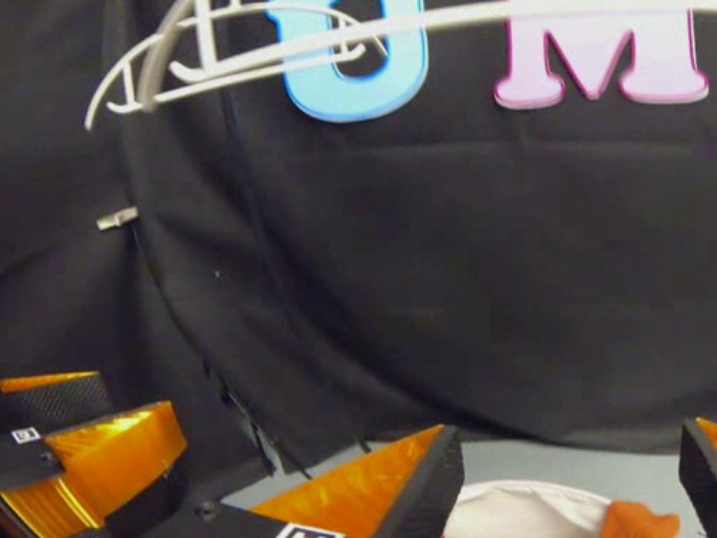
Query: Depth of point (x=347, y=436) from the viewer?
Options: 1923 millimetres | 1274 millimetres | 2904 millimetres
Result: 1274 millimetres
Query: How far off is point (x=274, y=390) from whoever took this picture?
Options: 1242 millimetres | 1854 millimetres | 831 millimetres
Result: 1242 millimetres
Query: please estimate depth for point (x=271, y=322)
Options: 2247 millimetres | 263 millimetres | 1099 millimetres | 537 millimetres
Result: 1099 millimetres
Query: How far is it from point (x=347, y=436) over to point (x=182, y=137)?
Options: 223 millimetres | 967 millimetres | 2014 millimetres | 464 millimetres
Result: 967 millimetres
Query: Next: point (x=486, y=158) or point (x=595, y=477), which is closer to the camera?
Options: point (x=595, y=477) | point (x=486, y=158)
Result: point (x=486, y=158)
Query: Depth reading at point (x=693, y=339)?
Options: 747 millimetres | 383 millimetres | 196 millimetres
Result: 747 millimetres
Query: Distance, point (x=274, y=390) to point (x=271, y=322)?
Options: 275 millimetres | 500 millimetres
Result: 275 millimetres
